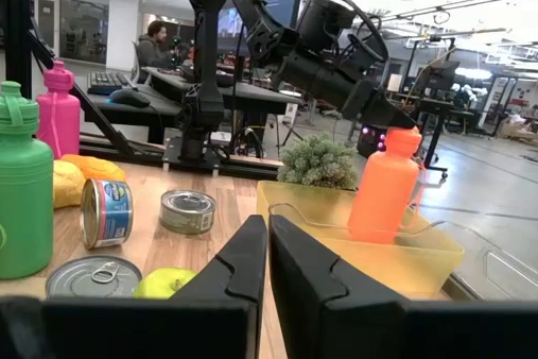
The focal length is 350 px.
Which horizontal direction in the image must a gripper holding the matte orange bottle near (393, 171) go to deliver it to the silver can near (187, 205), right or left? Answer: left
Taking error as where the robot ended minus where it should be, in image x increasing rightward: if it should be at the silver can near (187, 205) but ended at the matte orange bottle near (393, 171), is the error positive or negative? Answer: positive
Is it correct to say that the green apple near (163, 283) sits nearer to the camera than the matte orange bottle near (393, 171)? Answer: yes
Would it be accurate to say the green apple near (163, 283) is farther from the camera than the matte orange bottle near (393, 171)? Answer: no
